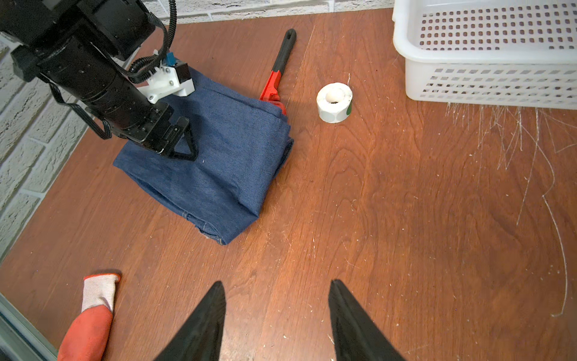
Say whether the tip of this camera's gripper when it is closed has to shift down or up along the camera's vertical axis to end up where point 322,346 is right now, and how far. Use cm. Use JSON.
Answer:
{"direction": "down", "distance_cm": 13.1}

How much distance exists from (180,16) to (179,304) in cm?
63.2

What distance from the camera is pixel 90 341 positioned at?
284mm

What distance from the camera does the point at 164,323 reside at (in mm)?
287

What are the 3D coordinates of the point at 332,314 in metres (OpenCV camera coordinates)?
(0.025, 0.060, 0.093)

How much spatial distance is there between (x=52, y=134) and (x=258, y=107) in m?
0.616

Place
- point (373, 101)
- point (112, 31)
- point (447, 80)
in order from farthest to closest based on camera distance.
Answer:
point (373, 101) > point (447, 80) > point (112, 31)

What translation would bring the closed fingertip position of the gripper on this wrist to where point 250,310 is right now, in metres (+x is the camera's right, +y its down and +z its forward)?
(-0.035, 0.112, 0.169)

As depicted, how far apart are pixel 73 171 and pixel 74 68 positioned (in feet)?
1.270

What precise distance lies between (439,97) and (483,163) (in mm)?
97

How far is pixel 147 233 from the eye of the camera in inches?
13.82

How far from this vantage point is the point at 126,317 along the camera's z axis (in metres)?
0.306

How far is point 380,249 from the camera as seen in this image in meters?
0.249

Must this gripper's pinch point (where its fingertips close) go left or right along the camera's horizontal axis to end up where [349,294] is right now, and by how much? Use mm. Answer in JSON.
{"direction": "right", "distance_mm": 30}

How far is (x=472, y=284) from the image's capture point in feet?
0.706

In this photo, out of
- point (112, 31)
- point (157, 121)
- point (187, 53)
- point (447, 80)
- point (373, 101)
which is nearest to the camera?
point (112, 31)

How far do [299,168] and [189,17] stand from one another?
0.513 m

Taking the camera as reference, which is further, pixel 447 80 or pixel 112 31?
pixel 447 80

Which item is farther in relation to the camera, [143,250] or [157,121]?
[143,250]

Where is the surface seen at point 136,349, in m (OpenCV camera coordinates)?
(-0.198, 0.227, 0.284)

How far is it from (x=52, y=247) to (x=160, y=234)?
0.260m

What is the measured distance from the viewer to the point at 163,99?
368mm

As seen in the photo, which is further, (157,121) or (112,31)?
(157,121)

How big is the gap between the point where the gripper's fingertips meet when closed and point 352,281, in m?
0.189

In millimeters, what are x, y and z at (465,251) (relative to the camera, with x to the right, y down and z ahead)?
(211, 78, 227)

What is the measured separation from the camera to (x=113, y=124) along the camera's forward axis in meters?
0.267

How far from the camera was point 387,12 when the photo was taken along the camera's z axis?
0.386 m
